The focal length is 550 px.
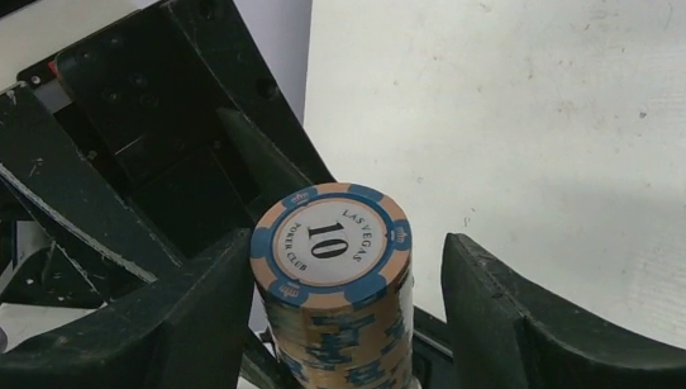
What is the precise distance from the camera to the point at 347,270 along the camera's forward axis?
0.13 metres

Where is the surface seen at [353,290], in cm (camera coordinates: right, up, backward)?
(0.2, -2.1, -12.3)

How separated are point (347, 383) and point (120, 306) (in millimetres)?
70

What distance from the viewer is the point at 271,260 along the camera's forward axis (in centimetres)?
13.3

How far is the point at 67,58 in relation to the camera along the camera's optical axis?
0.17 metres

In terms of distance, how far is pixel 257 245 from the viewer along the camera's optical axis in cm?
13.8

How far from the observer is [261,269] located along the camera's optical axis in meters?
0.13

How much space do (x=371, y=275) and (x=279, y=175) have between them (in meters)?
0.07

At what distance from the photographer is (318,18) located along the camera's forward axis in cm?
79.8

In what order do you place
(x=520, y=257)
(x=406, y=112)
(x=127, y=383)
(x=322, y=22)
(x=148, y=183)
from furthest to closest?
(x=322, y=22) → (x=406, y=112) → (x=520, y=257) → (x=148, y=183) → (x=127, y=383)

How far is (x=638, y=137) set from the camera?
0.39 metres

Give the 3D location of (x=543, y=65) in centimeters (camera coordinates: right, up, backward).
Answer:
(17.1, 11.0, -45.9)

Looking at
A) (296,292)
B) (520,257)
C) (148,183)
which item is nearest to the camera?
(296,292)

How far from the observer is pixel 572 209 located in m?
0.44

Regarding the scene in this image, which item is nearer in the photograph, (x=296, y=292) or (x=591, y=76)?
(x=296, y=292)

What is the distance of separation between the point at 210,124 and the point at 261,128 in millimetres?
29

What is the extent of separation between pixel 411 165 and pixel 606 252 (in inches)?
9.78

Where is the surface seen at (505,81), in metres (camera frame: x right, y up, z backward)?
(0.149, 0.103, -0.496)

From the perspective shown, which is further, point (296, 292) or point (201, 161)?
point (201, 161)

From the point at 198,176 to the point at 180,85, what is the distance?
0.03 m

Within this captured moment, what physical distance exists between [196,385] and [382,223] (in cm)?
5.8

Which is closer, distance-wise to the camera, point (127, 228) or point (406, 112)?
point (127, 228)

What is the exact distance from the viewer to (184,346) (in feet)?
0.30
